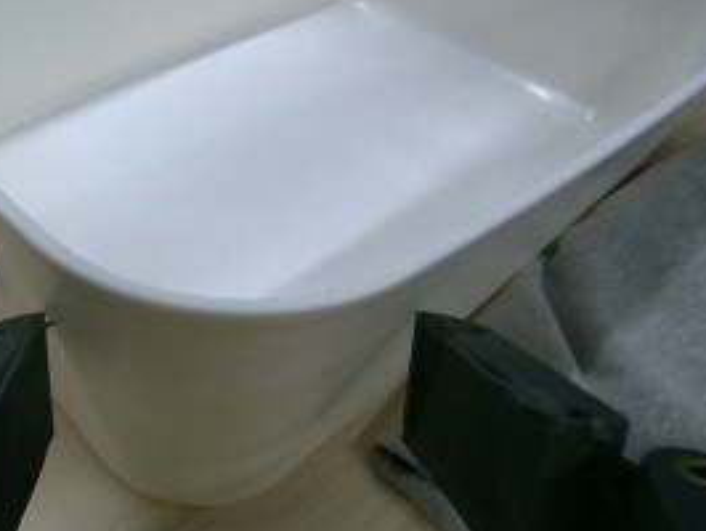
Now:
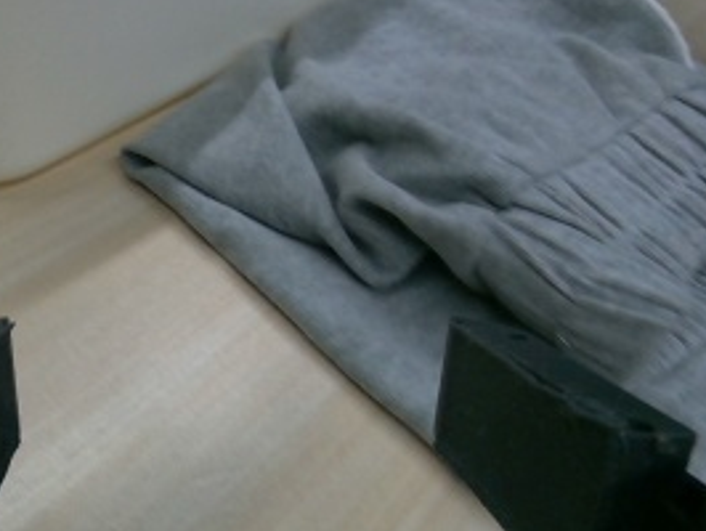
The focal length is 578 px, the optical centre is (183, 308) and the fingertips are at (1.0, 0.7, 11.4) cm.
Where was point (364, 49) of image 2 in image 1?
[675, 295]
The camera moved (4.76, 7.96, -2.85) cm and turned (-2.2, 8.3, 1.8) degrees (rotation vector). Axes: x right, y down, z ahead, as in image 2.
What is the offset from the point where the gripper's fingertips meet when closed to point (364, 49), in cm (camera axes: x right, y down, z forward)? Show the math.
Same point in image 1: (675, 295)
Lens distortion: small
Corrected for the turn = (675, 295) rotated by (2.2, -8.3, -1.8) degrees = (546, 262)
Parallax in y = 262 - 49 = 213 px
Pixels from centre = 262 - 308 = -46 px
Depth = (focal length * move down - pixels from centre * move ahead) / parallax = (578 * 7.96 - (-46) * (-2.85)) / 213 = (4600.88 - 131.1) / 213 = 4469.78 / 213 = 21.0 cm
Right of the camera = (x - centre x) * depth / focal length = (364 - 183) * 21.0 / 578 = 6.6 cm
Down from the camera = (y - centre y) * depth / focal length = (49 - 308) * 21.0 / 578 = -9.4 cm
From the fingertips = (right, down, depth) - fingertips = (6.6, -9.4, 21.0) - (1.0, 0.7, 11.4) = (5.6, -10.1, 9.6) cm
Is that point where the fingertips would close? no
